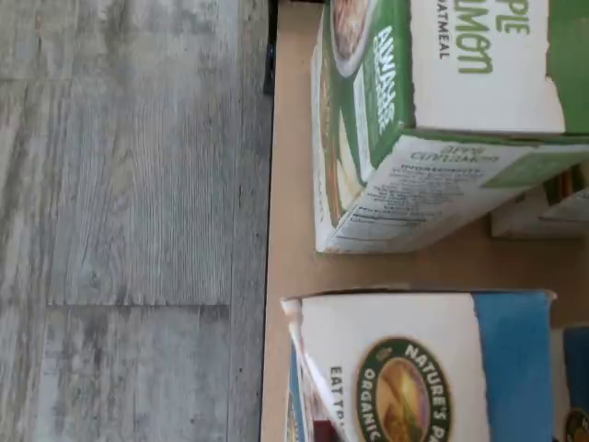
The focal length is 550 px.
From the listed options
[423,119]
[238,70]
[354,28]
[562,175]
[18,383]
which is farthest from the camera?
[238,70]

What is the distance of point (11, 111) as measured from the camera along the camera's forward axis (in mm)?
437

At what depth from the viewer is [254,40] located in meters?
0.457

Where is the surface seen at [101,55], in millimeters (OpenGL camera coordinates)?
(-161, 141, -449)

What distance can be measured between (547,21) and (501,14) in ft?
0.045

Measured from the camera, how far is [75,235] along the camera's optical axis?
16.38 inches

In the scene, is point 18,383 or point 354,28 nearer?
point 354,28

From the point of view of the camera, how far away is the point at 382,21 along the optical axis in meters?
0.160

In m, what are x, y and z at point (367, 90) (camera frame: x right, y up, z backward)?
(0.021, 0.045, -0.179)

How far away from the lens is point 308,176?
1.157 feet

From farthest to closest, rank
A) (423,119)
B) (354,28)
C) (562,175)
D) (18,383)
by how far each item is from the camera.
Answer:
(18,383), (562,175), (354,28), (423,119)

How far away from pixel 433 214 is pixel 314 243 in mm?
124

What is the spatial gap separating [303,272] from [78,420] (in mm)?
194

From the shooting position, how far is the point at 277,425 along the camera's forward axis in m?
0.321

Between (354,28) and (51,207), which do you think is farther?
(51,207)

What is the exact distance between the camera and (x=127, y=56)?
45.0 centimetres

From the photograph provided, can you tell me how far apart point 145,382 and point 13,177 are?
0.186 meters

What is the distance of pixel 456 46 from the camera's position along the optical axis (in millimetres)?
152

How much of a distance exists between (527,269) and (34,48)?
1.336 ft

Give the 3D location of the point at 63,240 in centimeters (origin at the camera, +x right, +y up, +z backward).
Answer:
(-17.7, -0.7, -41.5)

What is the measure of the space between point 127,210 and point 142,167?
0.117 feet

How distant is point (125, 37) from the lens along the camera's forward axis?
454 mm

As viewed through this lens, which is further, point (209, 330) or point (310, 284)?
point (209, 330)
